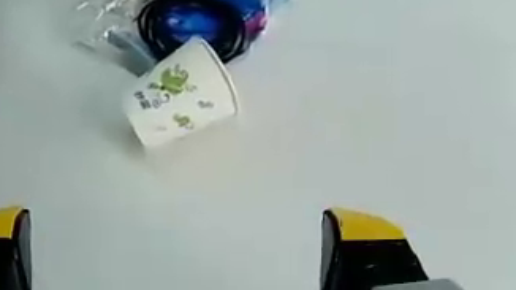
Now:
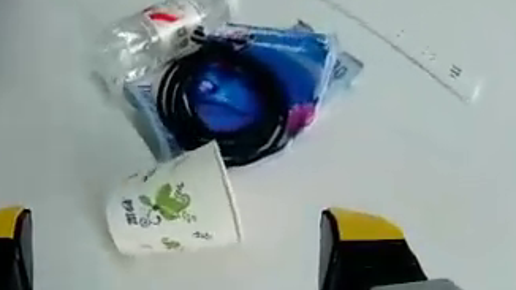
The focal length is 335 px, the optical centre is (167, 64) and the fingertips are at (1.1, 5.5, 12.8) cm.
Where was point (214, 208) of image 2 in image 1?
[210, 78]
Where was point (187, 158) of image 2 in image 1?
[177, 51]
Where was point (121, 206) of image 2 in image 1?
[134, 98]
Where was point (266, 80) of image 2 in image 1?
[220, 7]
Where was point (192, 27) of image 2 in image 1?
out of view
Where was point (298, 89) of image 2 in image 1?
[247, 5]
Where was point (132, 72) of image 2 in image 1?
[110, 26]
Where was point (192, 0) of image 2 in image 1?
out of view
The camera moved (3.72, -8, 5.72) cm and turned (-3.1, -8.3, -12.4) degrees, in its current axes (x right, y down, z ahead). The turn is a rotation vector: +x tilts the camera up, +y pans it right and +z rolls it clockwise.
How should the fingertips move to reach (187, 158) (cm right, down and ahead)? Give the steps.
Same point in image 1: (177, 51)
Lens distortion: small
Corrected for the turn = (177, 51) rotated by (3.1, 8.3, 12.4) degrees = (230, 40)
Disparity in y = 40 - 158 = -118 px
Pixels from centre = 40 - 64 = -24 px
Depth = (focal length · move down - pixels from centre · move ahead) / disparity = (335 · (-8) - (-24) · 5.72) / (-118) = (-2680 - (-137.28)) / (-118) = -2542.72 / (-118) = 21.5 cm
Right of the camera ≈ 1.3 cm
Down from the camera ≈ 6.2 cm
From the fingertips = (right, down, depth) - fingertips = (1.3, 6.2, 21.5) - (1.1, 5.5, 12.8) = (0.2, 0.7, 8.7) cm
Would the fingertips close on that exact spot? no
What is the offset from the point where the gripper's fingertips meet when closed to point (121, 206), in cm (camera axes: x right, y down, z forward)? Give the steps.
Same point in image 1: (134, 98)
Lens distortion: too large to triangulate
Depth ≈ 19.6 cm
Right of the camera ≈ -2.9 cm
Down from the camera ≈ 9.0 cm
From the fingertips = (right, down, depth) - fingertips = (-2.9, 9.0, 19.6) - (1.1, 5.5, 12.8) = (-4.0, 3.5, 6.8) cm
Would the fingertips close on that exact spot? no
